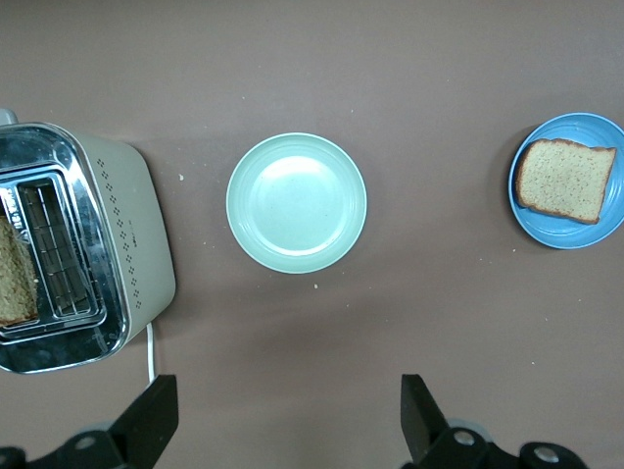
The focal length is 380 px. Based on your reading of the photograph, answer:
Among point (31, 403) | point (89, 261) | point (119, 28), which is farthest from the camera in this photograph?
point (31, 403)

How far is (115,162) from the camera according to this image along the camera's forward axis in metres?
0.434

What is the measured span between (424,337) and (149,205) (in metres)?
0.452

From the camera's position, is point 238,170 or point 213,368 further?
point 213,368

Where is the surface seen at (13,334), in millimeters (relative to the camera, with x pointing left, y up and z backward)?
(301, -100, -380)

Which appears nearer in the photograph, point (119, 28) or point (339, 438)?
point (119, 28)

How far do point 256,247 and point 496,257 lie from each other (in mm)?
369

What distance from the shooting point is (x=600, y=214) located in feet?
1.854

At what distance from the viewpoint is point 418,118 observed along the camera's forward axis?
0.554 meters

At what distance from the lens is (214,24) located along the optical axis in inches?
20.78

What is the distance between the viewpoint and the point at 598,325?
0.604m

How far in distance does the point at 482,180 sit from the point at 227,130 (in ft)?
1.261

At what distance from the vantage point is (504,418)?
0.618 metres

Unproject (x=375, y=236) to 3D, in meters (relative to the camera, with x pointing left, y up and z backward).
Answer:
(-0.096, -0.004, -0.573)

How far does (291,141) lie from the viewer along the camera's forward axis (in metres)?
0.535

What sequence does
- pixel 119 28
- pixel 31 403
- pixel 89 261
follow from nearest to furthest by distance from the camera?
pixel 89 261 → pixel 119 28 → pixel 31 403

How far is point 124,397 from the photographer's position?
1.921 feet

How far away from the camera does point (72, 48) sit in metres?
0.524

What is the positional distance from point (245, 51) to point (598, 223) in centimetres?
58.0

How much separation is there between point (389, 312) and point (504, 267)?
0.194m

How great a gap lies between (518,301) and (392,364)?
224 millimetres

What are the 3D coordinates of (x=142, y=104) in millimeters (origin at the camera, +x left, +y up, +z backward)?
(240, 183, -537)

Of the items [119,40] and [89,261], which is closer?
[89,261]
